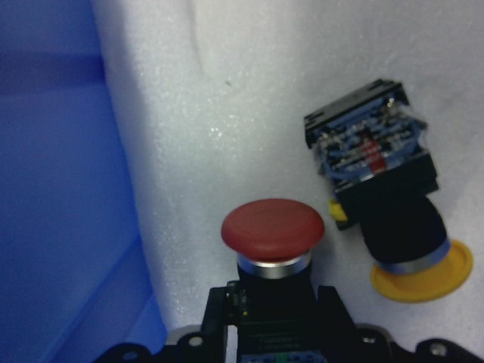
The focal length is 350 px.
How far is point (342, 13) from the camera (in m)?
0.148
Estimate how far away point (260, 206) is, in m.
0.160
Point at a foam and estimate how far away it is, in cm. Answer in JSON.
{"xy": [215, 81], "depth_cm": 16.2}
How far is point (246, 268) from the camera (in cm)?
14.4
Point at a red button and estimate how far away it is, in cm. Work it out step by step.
Position in the image: (268, 230)
Endpoints: (221, 230), (324, 230)
Size in pixels = 324 - 221 = 103 px
Physical size ≈ 4.3 cm
Depth = focal length · physical size / size in pixels = 350 · 4.3 / 103 = 14.6 cm
